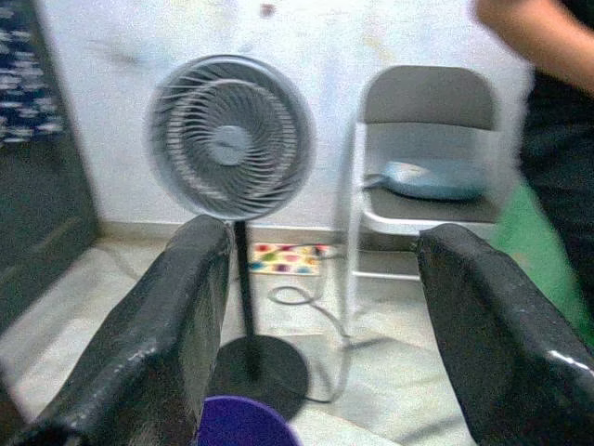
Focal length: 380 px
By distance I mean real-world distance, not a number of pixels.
Going straight from the point at (207, 154) to the point at (18, 98) covers 0.87 meters.
Depth-wise, the point at (290, 114) exceeds the point at (497, 351) by 0.53 meters.
The point at (235, 189) is at a depth of 0.64 meters.
The camera's distance to the point at (18, 98) comes out to 1.11 meters.
In camera coordinates, the point at (401, 184) has a depth of 1.05 meters.
The offset in depth of the point at (367, 199) relative to the point at (207, 154) is 0.41 meters.
